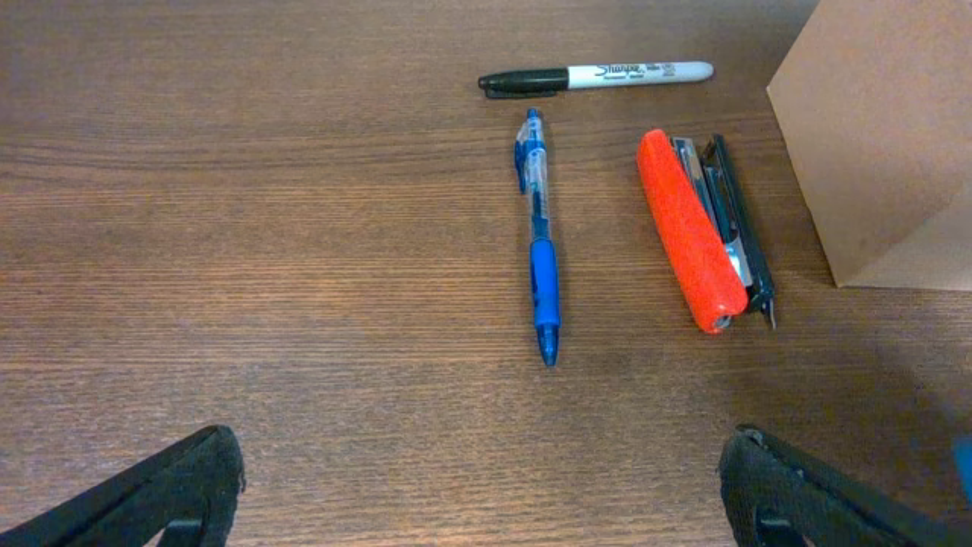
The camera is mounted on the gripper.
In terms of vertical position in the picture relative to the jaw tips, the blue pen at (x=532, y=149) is further up.
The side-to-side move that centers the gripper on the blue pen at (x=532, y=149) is 2.3 centimeters to the right.
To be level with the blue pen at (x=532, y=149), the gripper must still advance 18.4 centimeters.
